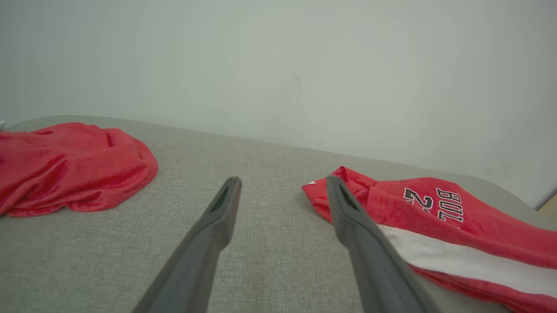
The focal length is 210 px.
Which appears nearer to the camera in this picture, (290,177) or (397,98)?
(290,177)

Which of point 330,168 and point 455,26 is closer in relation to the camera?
point 330,168

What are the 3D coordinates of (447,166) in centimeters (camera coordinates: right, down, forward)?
(65.1, 5.6, 80.4)

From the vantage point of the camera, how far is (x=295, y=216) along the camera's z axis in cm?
22.9

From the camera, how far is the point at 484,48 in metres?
0.590

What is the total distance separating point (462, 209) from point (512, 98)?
2.613 feet

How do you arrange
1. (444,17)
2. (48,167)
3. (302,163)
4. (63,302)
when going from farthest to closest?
(444,17)
(302,163)
(48,167)
(63,302)

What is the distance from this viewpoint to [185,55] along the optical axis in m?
0.532

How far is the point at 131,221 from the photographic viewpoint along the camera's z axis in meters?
0.184

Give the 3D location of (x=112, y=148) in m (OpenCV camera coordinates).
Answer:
(-0.163, -0.004, 0.212)

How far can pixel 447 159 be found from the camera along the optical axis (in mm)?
793

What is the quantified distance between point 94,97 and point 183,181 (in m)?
0.528

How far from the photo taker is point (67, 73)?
1.717ft

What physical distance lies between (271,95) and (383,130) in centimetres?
38.4

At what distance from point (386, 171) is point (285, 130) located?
33.6 centimetres

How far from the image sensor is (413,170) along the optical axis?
43.9 centimetres

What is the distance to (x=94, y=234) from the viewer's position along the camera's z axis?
0.167m

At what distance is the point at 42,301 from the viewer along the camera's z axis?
12.4 cm

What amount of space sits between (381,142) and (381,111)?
11.4cm

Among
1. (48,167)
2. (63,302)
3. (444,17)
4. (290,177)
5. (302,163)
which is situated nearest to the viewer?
(63,302)

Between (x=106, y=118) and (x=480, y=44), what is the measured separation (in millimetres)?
944

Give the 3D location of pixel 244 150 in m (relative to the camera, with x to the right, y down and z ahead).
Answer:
(-0.051, -0.003, 0.342)

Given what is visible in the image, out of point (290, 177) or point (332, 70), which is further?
point (332, 70)
